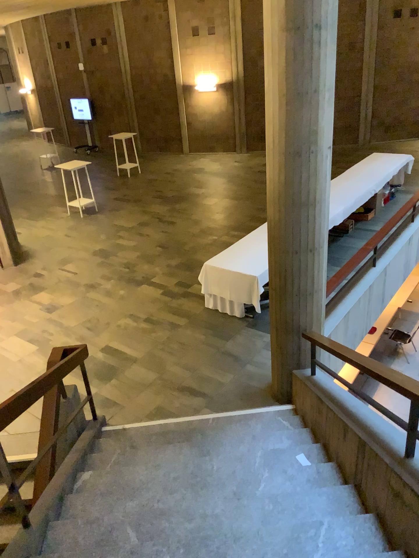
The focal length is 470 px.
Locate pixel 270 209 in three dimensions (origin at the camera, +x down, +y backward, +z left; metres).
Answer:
(-0.54, -3.92, -0.52)

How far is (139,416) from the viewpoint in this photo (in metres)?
4.74

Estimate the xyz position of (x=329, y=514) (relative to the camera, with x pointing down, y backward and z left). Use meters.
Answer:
(1.40, -2.70, -0.70)

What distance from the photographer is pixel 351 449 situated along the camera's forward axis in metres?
2.91

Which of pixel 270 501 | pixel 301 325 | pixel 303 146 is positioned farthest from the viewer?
pixel 301 325

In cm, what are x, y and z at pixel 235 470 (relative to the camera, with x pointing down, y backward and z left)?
(142, -333, -19)

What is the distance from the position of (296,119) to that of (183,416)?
301 cm

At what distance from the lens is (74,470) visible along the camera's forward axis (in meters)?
3.62

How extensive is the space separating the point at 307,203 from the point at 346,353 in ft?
4.32

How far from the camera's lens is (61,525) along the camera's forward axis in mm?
2893

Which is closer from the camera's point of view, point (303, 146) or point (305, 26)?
point (305, 26)

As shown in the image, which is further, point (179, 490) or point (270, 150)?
point (270, 150)

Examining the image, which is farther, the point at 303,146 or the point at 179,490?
the point at 303,146

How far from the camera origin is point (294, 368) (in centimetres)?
453

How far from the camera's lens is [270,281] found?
4.29 m

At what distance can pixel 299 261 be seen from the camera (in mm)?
4078

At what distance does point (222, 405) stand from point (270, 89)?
3109 mm

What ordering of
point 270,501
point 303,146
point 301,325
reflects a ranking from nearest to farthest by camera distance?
point 270,501 < point 303,146 < point 301,325

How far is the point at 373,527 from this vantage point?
2561 mm

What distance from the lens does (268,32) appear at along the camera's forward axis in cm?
327

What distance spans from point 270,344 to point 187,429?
1.13 m

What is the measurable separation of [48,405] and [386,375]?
2524mm

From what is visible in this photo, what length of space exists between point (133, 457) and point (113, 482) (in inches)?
15.2
